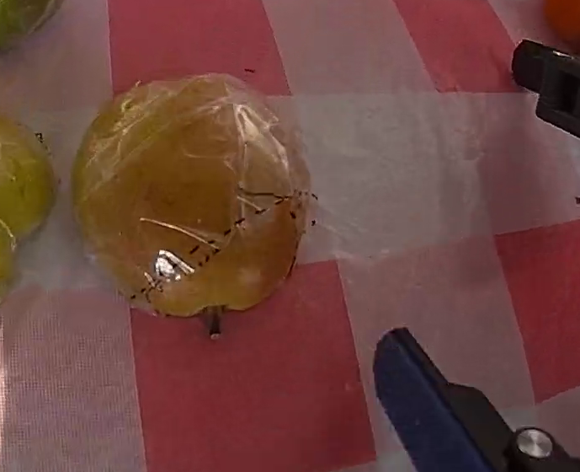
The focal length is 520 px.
Question: Could you figure out which of the surface at (312, 174) and the red-and-white checked cloth at (247, 418) is farther away?
Answer: The surface at (312, 174).

Question: Which has the larger depth value, the surface at (472, 123) or the surface at (110, 456)?
Answer: The surface at (472, 123) lies farther out.

Question: how far away is the surface at (1, 248) from the camera in this shot
Give it in centimeters.
Answer: Its depth is about 11.0 cm.

